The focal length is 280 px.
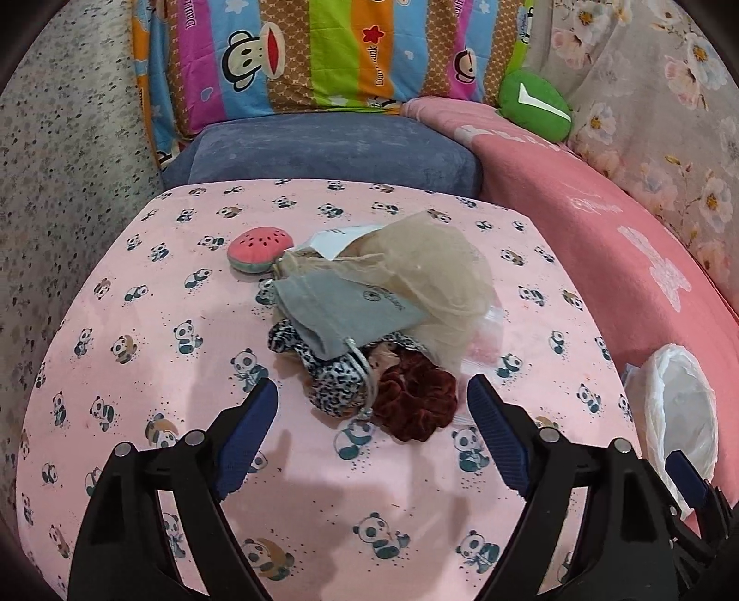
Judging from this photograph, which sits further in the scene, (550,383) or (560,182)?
(560,182)

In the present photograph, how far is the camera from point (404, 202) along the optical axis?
39.1cm

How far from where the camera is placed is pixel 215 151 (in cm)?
49.5

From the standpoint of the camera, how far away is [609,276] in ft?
1.237

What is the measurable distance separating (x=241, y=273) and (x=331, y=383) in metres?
0.170

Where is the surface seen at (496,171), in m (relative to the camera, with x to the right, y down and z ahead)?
(0.313, -0.321, 0.607)

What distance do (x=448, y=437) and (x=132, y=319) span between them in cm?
31.0

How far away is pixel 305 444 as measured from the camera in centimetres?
17.3

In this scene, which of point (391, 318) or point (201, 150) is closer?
point (391, 318)

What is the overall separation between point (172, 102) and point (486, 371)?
3.058 feet

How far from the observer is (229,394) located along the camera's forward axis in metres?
0.187

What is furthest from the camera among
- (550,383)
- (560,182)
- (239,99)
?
(239,99)

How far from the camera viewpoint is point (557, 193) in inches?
18.25

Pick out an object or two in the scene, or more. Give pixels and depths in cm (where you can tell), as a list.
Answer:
- leopard-print scrunchie [333, 375]: 15.7 cm
- lined bin [684, 416]
- panda-print counter [139, 370]: 18.2 cm
- dark red scrunchie [416, 402]: 17.6 cm
- grey pouch [342, 319]: 17.9 cm
- watermelon plush [261, 250]: 24.5 cm

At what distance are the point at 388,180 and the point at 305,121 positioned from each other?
350 mm

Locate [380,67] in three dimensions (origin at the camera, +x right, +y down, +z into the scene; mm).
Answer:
(33, -747, 689)

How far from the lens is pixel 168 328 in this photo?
8.43 inches

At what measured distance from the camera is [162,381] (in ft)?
0.595
